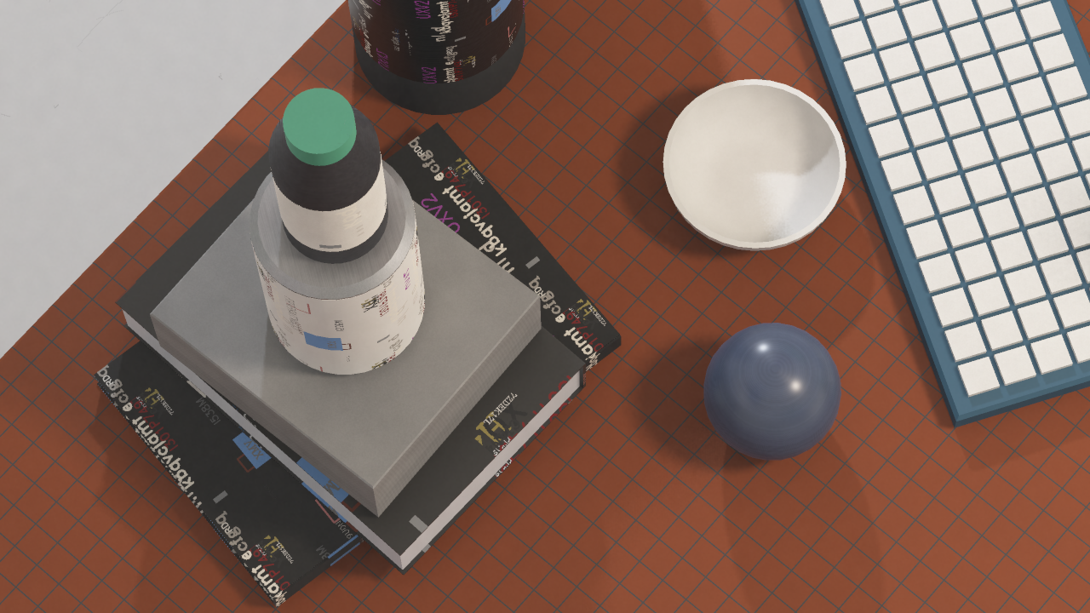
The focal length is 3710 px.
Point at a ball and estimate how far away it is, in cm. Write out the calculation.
Pixel: (772, 391)
Endpoints: (720, 436), (824, 347)
Apparent span = √((824 - 720)² + (436 - 347)²) = 137 px
Real span ≈ 6.5 cm
Distance = focal length · real span / apparent span = 3710 · 6.5 / 137 = 176.0 cm
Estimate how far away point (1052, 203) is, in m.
1.852
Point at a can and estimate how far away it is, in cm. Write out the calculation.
Pixel: (341, 297)
Endpoints: (260, 279), (420, 260)
Apparent span = √((420 - 260)² + (279 - 260)²) = 161 px
Real span ≈ 7.3 cm
Distance = focal length · real span / apparent span = 3710 · 7.3 / 161 = 168.2 cm
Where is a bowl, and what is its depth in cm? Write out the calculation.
Pixel: (754, 164)
Endpoints: (691, 101), (816, 227)
Apparent span = √((816 - 691)² + (227 - 101)²) = 177 px
Real span ≈ 8.9 cm
Distance = focal length · real span / apparent span = 3710 · 8.9 / 177 = 186.5 cm
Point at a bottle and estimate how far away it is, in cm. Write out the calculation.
Pixel: (328, 177)
Endpoints: (274, 186), (382, 164)
Apparent span = √((382 - 274)² + (186 - 164)²) = 110 px
Real span ≈ 4.7 cm
Distance = focal length · real span / apparent span = 3710 · 4.7 / 110 = 158.5 cm
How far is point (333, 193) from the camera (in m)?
1.570
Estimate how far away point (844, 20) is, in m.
1.885
